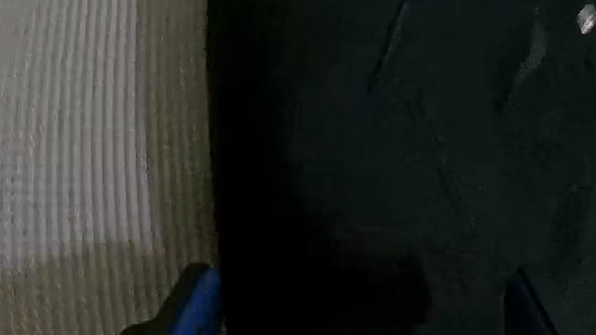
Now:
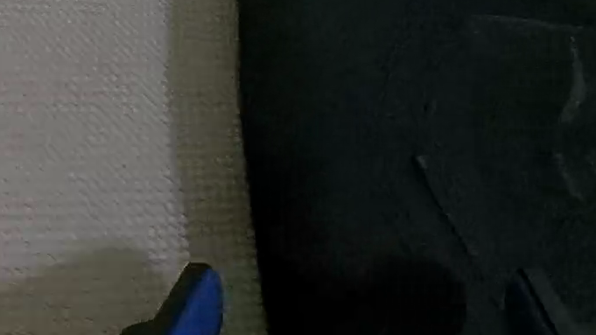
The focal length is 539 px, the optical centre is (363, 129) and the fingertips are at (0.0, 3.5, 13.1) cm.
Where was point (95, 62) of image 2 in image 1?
[66, 8]
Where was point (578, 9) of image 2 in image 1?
out of view
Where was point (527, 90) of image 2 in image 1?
[489, 47]
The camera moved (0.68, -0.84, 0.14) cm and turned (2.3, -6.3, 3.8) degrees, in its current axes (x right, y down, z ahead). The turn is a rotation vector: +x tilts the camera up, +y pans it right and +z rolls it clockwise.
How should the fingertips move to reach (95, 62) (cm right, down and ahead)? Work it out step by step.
Match in image 1: (66, 8)
Lens distortion: too large to triangulate
Estimated depth ≈ 14.3 cm
Right of the camera ≈ -7.8 cm
Down from the camera ≈ -2.0 cm
Offset = (right, down, depth) - fingertips = (-7.8, -2.0, 14.3) - (0.0, 3.5, 13.1) = (-7.8, -5.5, 1.2) cm
Between the fingers? no
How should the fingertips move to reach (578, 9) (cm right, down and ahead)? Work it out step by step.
Match in image 1: out of view, so can't triangulate
Estimated depth ≈ 19.8 cm
Right of the camera ≈ 8.6 cm
Down from the camera ≈ -4.8 cm
Offset = (right, down, depth) - fingertips = (8.6, -4.8, 19.8) - (0.0, 3.5, 13.1) = (8.6, -8.3, 6.7) cm
Between the fingers? no
